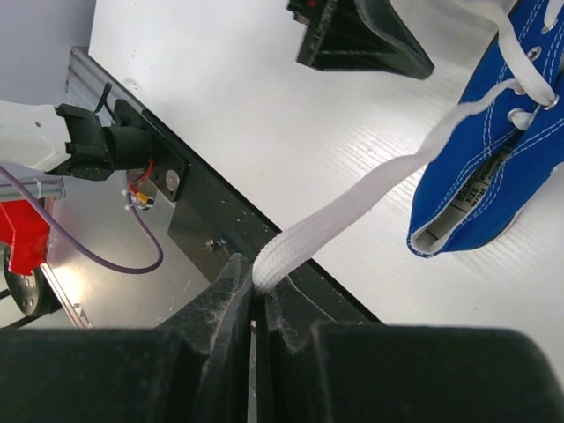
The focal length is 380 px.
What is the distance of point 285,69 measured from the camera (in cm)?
38.8

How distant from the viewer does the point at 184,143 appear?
51.7 centimetres

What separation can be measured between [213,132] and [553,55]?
34.8 cm

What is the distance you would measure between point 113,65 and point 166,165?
21.4cm

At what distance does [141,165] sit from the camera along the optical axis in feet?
1.77

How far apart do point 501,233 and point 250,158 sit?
25.9 centimetres

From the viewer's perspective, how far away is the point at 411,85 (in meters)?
0.31

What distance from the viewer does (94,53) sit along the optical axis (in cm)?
62.9

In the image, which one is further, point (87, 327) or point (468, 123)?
point (87, 327)

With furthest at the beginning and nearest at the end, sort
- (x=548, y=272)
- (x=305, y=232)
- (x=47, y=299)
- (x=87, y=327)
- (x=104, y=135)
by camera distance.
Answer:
(x=47, y=299)
(x=87, y=327)
(x=104, y=135)
(x=548, y=272)
(x=305, y=232)

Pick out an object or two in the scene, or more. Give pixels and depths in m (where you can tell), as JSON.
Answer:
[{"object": "white lace", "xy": [384, 176]}, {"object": "black base rail", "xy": [208, 220], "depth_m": 0.494}]

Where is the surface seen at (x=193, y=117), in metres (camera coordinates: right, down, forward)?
(-0.116, -0.122, 0.490)

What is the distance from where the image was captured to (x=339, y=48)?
0.755ft

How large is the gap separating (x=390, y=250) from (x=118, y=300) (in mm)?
558

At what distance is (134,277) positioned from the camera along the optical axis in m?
0.65

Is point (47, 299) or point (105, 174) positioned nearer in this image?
point (105, 174)

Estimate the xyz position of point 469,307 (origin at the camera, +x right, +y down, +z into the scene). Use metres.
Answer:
(0.149, 0.077, 0.311)

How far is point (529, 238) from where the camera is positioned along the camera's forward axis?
27.8 centimetres
